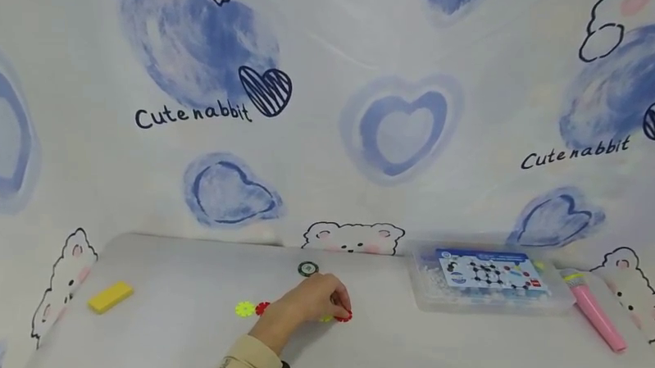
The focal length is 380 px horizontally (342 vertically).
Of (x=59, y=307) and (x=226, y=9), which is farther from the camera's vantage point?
(x=59, y=307)

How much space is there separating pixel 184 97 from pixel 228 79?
7.7 centimetres

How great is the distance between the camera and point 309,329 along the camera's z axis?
1.965 feet

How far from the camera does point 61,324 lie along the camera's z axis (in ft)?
1.816

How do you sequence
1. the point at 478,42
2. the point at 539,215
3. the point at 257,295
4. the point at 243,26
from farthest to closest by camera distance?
the point at 539,215 → the point at 257,295 → the point at 478,42 → the point at 243,26

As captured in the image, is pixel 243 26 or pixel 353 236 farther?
pixel 353 236

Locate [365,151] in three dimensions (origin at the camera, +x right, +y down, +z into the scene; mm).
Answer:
(53, -49, 541)

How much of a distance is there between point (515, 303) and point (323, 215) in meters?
0.394

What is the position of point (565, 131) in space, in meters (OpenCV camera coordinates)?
(0.383, -0.091, 0.621)

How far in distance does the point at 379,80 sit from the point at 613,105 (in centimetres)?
39.0

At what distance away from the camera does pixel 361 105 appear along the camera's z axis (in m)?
0.489

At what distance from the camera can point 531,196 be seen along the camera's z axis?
2.242 ft

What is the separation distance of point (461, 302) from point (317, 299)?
28.6 centimetres

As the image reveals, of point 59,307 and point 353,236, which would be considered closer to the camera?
point 59,307

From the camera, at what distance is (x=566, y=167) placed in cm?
66.2

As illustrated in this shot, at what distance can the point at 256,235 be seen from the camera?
745mm

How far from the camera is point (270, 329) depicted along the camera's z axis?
1.555ft

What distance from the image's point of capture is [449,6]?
1.565 feet

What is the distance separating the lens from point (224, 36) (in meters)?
0.467

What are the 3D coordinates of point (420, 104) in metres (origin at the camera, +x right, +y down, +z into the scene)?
(0.126, -0.117, 0.530)

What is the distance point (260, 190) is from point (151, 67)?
257 millimetres

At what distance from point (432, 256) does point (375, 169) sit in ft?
0.859

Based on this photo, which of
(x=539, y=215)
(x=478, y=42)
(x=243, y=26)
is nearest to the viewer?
(x=243, y=26)
